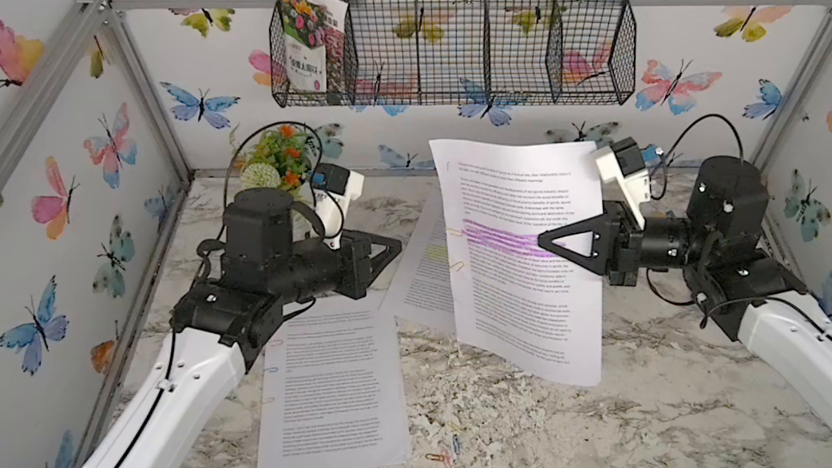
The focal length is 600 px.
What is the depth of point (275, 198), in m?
0.597
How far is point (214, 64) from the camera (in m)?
1.071
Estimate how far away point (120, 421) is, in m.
0.463
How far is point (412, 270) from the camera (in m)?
1.081
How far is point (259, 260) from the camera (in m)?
0.573
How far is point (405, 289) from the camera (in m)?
1.050
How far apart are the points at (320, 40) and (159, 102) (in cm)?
41.5
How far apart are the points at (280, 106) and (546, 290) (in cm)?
53.4
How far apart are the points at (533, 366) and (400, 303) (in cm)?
33.4
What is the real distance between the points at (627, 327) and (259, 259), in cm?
66.8
